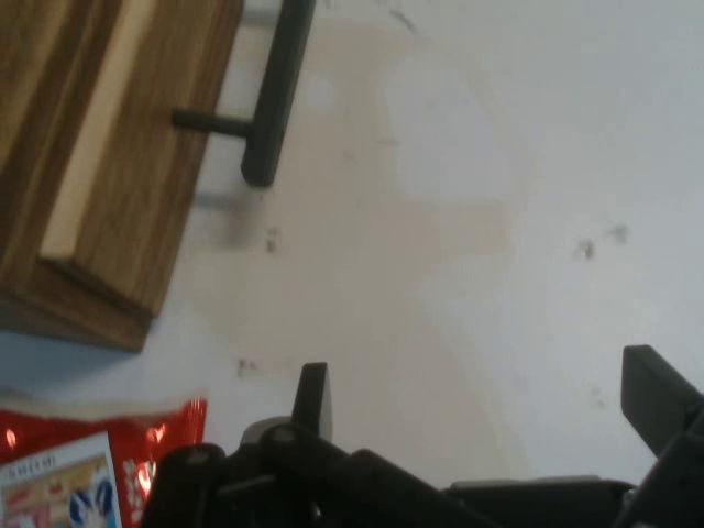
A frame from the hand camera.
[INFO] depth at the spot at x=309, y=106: 0.408 m.
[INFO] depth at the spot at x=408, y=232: 0.381 m.
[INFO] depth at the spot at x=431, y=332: 0.363 m.
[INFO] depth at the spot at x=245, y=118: 0.408 m.
